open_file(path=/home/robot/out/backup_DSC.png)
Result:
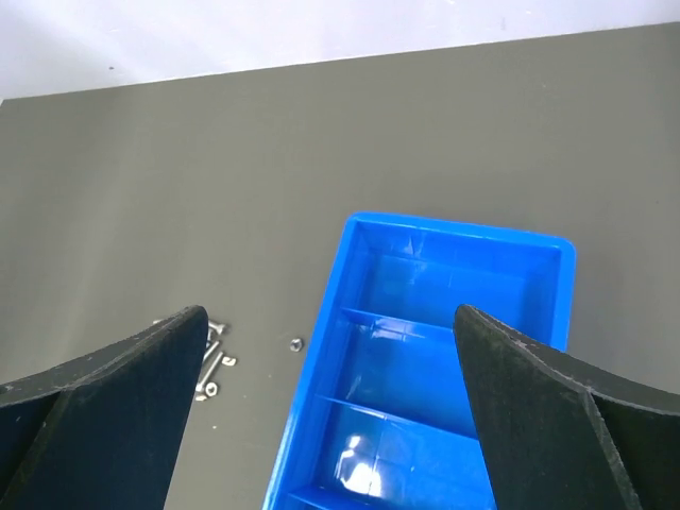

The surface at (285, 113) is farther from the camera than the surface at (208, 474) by 6.3 inches.
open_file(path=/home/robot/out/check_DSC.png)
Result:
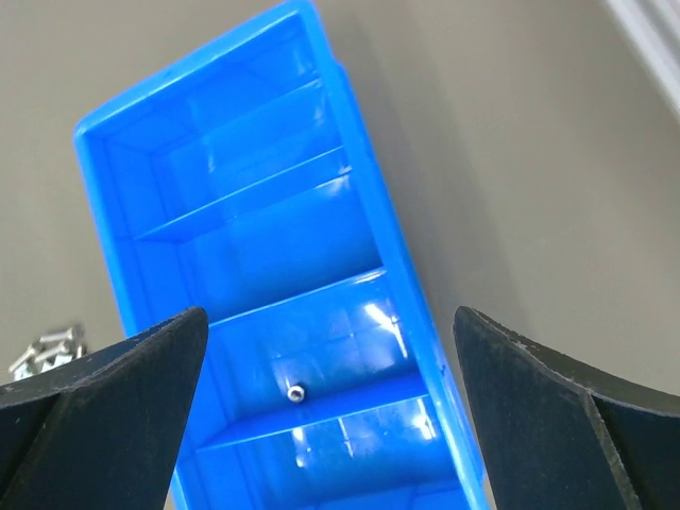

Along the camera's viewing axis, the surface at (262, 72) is 11.8 inches out.
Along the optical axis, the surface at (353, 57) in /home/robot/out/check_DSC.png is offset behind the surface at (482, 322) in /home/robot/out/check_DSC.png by 8.0 inches.
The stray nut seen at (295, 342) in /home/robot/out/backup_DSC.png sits 17.9 inches from the camera.
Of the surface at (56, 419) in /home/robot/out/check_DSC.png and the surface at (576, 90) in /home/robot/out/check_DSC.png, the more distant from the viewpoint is the surface at (576, 90) in /home/robot/out/check_DSC.png.
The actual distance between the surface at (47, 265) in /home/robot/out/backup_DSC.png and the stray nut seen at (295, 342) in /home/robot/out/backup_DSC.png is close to 16.1 inches.
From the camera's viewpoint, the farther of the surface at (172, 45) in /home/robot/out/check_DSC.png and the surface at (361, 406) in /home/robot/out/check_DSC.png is the surface at (172, 45) in /home/robot/out/check_DSC.png.
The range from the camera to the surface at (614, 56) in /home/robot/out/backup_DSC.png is 19.2 inches.
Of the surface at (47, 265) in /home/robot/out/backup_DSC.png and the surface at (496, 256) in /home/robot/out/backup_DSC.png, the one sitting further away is the surface at (47, 265) in /home/robot/out/backup_DSC.png.
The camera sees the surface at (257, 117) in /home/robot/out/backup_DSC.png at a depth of 23.5 inches.
